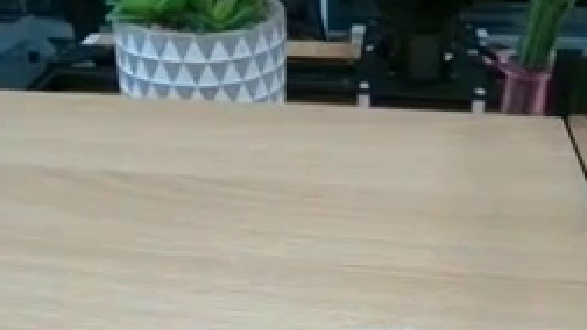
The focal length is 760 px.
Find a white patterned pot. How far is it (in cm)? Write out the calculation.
Pixel: (175, 66)
Edges: (117, 49), (285, 49)
Size in pixels = 285 − 117 = 168 px
Actual size ≈ 12.5 cm
Depth = focal length × actual size ÷ size in pixels = 760 × 12.5 ÷ 168 = 56.5 cm
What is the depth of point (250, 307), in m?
0.236
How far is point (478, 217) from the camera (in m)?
0.281
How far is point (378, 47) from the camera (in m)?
0.746
